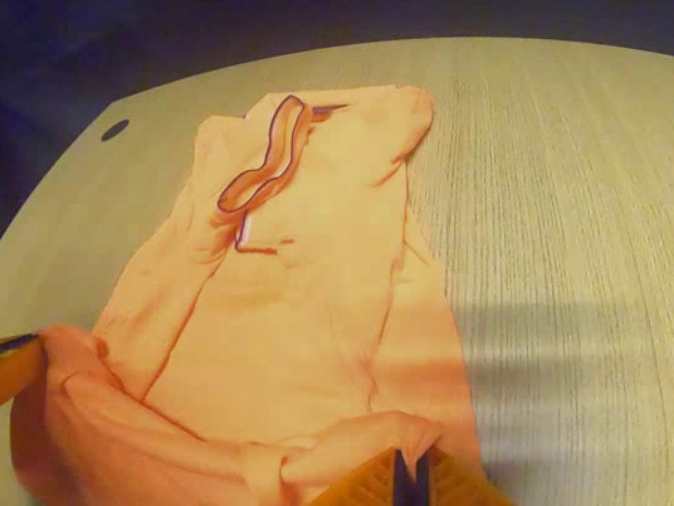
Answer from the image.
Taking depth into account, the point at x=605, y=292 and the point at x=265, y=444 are 213 mm apart.
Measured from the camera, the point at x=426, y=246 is 246 mm away.
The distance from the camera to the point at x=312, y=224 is 271 mm.
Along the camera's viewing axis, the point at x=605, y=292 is 195 mm out.
